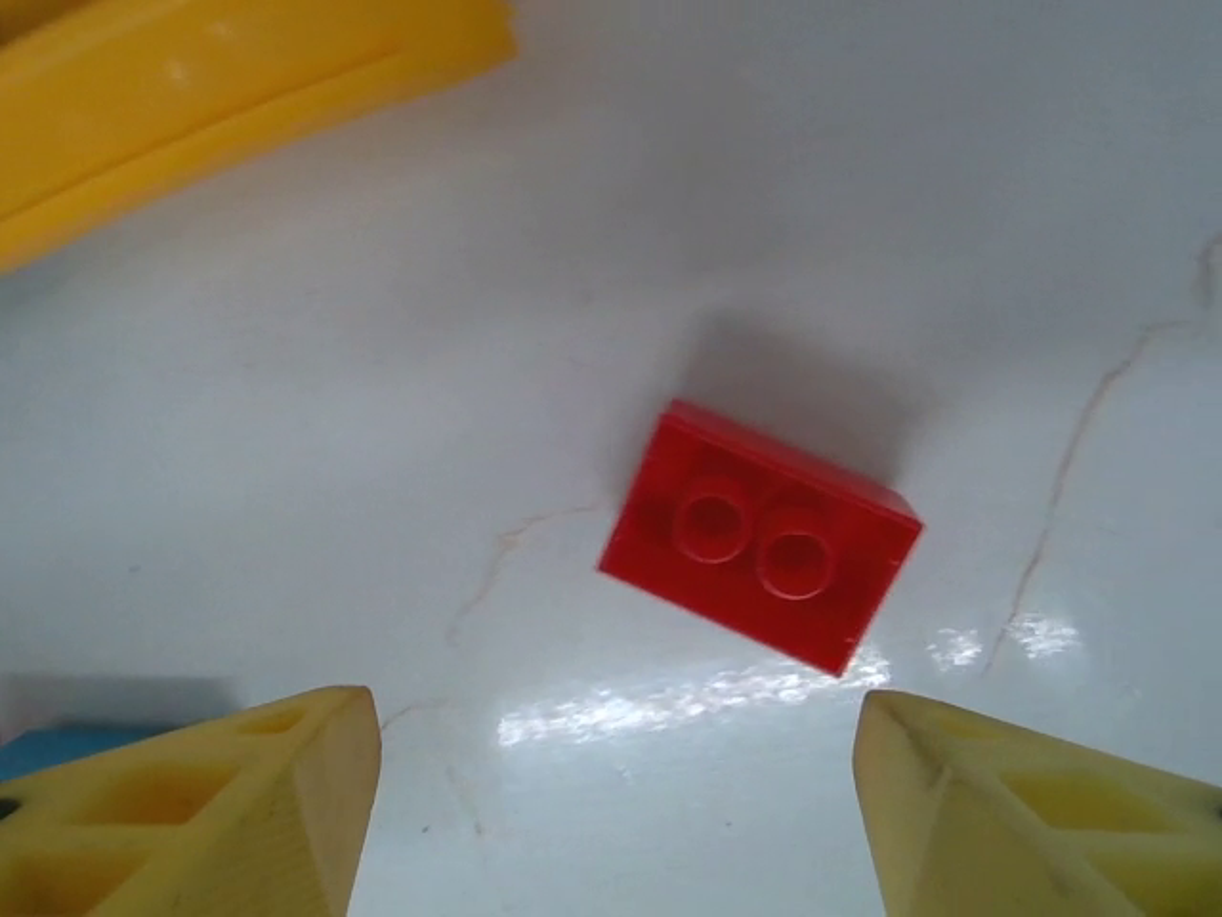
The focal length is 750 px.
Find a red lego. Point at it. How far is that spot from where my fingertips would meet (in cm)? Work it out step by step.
Where the fingertips would meet: at (618, 727), depth ~ 9.4 cm
Red lego: at (760, 539), depth ~ 13.0 cm
Ahead = object depth - fingertip depth = 13.0 - 9.4 = 3.6 cm
Right of the fingertips ~ 2.5 cm
Down from the fingertips ~ -2.0 cm
Straight-line distance = sqrt(ahead**2 + right**2 + down**2) = sqrt(3.6**2 + 2.5**2 + (-2.0)**2) = 4.8 cm
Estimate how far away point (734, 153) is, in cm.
13.7
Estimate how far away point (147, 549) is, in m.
0.182
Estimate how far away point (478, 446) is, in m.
0.160
